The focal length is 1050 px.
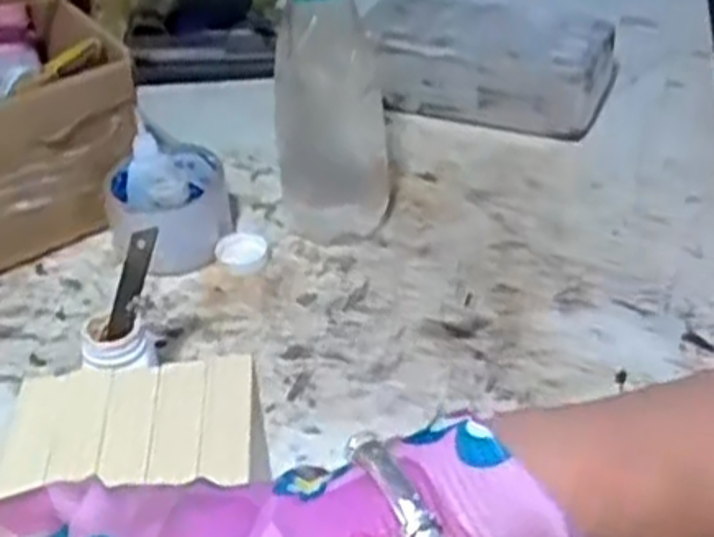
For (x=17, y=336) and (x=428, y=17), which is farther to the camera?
(x=428, y=17)

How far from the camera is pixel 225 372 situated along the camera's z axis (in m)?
0.35

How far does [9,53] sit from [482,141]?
1.330 ft

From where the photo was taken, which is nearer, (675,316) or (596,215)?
(675,316)

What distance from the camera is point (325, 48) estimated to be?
0.67 meters

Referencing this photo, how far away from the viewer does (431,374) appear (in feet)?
2.13

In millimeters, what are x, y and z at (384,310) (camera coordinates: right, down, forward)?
(18, 28, 695)

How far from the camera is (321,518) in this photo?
0.25 m

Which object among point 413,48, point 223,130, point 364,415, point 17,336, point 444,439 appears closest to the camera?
point 444,439

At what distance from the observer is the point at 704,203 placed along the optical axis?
767 millimetres

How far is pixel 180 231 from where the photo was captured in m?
0.73

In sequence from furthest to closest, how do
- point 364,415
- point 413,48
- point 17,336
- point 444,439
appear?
1. point 413,48
2. point 17,336
3. point 364,415
4. point 444,439

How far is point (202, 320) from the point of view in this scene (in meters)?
0.70

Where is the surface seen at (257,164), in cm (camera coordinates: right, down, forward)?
(-8.2, -8.6, 86.1)

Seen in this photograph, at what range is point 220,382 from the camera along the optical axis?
0.34 m

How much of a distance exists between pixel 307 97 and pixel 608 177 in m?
0.24

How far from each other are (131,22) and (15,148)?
32.8 centimetres

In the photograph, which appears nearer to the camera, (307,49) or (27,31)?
(307,49)

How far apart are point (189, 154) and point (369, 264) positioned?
162mm

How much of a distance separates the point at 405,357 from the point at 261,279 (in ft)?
0.41

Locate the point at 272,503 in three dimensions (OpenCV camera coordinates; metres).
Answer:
(-0.020, 0.057, 0.253)

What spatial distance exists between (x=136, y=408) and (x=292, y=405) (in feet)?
1.00

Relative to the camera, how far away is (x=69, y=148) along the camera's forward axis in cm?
73.6
